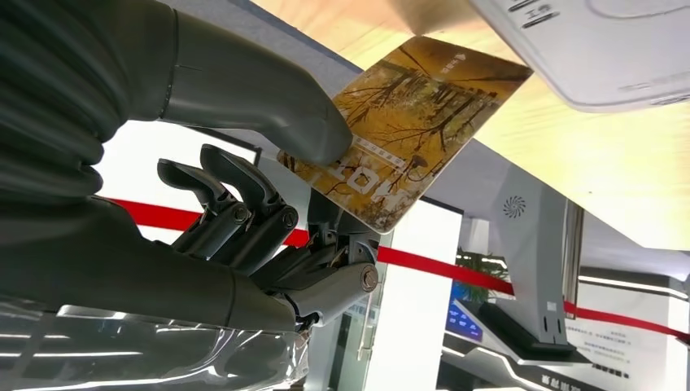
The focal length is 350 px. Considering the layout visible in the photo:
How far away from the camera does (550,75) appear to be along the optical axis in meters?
0.117

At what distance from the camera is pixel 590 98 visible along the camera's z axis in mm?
126

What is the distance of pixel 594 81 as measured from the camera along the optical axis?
116 mm

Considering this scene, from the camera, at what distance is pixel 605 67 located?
0.107 meters

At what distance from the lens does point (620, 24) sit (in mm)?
90

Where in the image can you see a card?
[407, 130]

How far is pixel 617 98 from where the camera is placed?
12.3cm
